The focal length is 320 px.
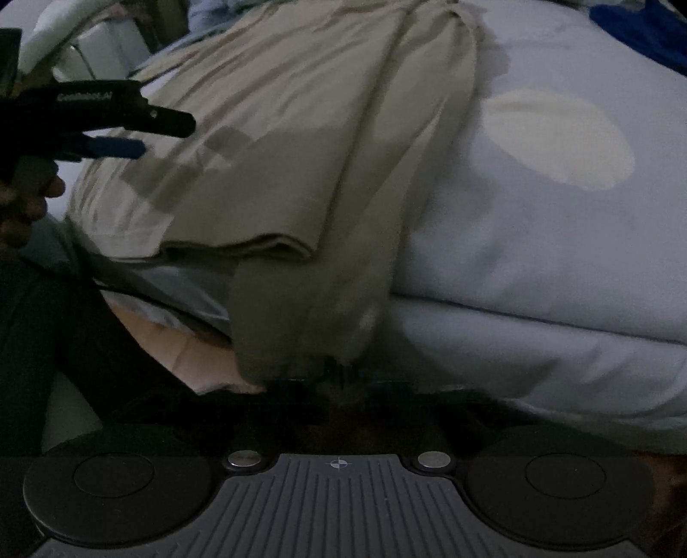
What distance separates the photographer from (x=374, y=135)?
17.5 centimetres

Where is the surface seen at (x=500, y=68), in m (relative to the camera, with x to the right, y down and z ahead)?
(0.142, -0.197, 0.212)

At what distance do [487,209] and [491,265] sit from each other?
0.030 meters

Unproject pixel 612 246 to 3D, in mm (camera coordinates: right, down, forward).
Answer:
(130, -21, 114)

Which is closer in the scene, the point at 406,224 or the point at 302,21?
the point at 406,224

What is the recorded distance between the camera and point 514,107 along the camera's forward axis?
6.99 inches

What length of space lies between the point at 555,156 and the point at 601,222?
54 mm

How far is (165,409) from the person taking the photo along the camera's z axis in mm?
71

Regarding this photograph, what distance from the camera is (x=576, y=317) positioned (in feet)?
0.360

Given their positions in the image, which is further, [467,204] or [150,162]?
[150,162]

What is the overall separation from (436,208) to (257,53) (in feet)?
1.125

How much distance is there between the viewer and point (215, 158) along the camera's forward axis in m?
0.203

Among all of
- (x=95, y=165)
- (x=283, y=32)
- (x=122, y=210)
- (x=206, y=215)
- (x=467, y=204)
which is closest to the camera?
(x=467, y=204)

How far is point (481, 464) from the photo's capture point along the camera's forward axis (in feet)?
0.169

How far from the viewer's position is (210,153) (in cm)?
20.8

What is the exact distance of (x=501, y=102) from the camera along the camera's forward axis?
182 millimetres

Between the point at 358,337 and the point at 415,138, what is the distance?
0.115 m

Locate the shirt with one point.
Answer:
[279, 128]
